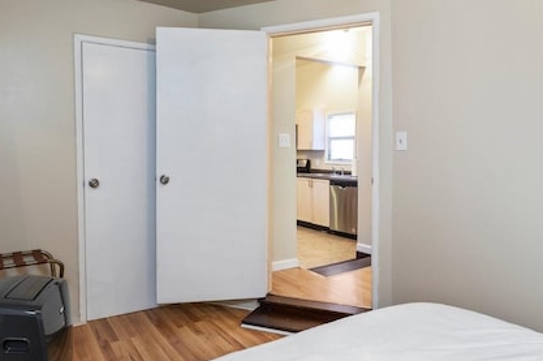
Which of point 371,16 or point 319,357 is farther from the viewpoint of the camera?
point 371,16

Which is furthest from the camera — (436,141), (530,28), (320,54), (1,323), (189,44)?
(320,54)

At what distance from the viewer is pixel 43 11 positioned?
7.92 feet

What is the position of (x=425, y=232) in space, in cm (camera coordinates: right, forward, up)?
(89, 227, -30)

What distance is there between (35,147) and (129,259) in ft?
3.23

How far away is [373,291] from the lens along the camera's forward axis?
8.50 ft

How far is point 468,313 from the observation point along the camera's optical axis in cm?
134

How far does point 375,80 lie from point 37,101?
216 centimetres

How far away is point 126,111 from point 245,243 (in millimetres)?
1254

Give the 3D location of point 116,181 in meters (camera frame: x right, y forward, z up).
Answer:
(-1.09, 2.74, 0.00)

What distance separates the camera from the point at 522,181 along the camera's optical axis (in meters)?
1.79

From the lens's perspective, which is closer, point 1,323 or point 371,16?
point 1,323

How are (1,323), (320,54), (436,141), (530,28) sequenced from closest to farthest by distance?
(1,323), (530,28), (436,141), (320,54)

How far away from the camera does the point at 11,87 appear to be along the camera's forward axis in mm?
2357

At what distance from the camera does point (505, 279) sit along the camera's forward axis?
6.18 feet

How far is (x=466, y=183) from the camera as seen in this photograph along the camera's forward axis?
6.63ft

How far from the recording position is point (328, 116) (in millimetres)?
5627

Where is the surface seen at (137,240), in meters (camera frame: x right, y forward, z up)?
(-0.97, 2.86, -0.42)

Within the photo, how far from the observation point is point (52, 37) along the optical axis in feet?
8.05

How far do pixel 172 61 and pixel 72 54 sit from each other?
64cm

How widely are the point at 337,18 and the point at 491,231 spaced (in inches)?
62.5

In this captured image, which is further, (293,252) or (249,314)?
(293,252)

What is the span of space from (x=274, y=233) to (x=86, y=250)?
158 cm
